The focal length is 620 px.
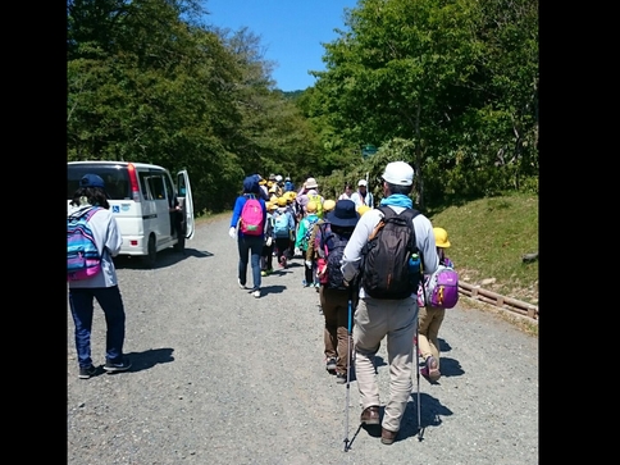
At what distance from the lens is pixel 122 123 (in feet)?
66.1

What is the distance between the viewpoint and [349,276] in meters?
4.12

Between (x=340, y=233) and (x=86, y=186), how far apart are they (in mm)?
2317

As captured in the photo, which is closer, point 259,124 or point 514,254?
point 514,254

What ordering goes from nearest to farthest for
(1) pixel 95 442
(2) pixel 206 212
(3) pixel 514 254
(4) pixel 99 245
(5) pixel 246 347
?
(1) pixel 95 442, (4) pixel 99 245, (5) pixel 246 347, (3) pixel 514 254, (2) pixel 206 212

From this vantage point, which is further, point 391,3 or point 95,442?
point 391,3

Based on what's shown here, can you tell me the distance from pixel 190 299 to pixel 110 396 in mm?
4077

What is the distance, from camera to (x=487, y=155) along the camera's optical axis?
20984 mm

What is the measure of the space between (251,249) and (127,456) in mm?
5286

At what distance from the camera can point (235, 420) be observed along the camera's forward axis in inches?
179

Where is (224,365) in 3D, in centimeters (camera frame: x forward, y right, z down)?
(589, -81, 127)

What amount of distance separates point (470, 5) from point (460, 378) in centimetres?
1497

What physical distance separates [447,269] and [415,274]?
110cm

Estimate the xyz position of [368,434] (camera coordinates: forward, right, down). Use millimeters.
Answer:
(4340, 409, 1421)

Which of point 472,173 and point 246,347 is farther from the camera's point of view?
point 472,173

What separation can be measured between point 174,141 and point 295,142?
2070cm

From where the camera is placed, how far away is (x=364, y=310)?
422 cm

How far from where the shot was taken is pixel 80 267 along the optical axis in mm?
5149

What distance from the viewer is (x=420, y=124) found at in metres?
18.7

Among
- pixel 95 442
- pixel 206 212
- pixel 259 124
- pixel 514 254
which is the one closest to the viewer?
pixel 95 442

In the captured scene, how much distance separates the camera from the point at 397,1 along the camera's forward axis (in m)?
17.3

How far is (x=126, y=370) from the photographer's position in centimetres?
573

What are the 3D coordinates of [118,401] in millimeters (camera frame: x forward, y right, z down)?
(4971, -1547, 1365)
